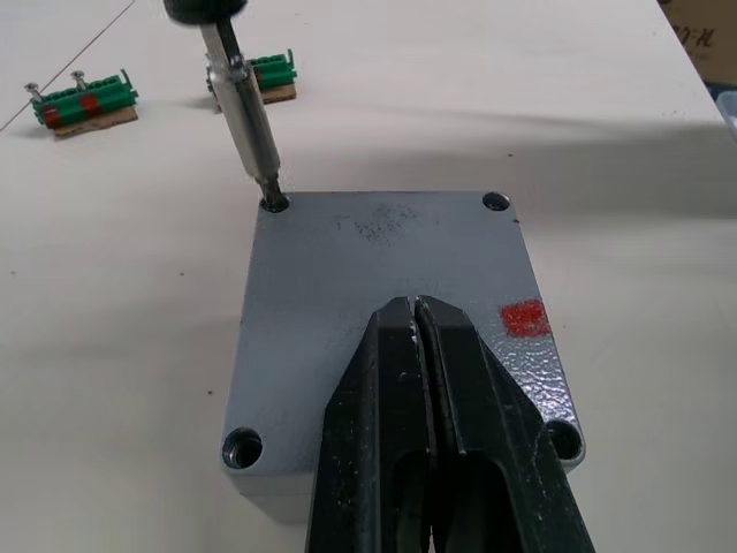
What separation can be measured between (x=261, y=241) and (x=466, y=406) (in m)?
0.073

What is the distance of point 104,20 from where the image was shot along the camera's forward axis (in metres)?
0.320

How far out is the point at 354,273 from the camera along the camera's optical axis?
112mm

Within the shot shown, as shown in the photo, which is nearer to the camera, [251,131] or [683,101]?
[251,131]

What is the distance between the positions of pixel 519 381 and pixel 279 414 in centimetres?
5.0

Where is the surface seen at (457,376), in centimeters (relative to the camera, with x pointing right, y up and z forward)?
(1.4, -1.5, 7.0)

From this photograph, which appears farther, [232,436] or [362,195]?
[362,195]

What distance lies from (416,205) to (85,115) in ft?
0.686

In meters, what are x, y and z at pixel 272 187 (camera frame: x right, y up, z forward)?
(-0.025, 0.023, 0.116)

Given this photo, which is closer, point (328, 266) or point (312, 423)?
point (312, 423)

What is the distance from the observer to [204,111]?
9.91 inches

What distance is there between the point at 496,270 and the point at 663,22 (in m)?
0.349

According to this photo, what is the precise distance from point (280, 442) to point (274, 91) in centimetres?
22.0

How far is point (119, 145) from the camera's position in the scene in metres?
0.232

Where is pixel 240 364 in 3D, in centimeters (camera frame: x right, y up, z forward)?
(-2.8, -1.9, 9.8)

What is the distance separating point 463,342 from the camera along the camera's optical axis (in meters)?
0.082

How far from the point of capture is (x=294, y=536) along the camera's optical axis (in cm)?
12.1

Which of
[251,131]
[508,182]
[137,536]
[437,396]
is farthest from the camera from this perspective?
[508,182]

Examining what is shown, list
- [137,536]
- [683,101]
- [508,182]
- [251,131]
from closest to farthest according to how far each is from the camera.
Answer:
1. [251,131]
2. [137,536]
3. [508,182]
4. [683,101]

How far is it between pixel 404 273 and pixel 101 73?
267mm

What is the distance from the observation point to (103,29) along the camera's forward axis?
311 millimetres

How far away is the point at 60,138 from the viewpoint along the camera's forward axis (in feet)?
0.771

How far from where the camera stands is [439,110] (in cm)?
25.6
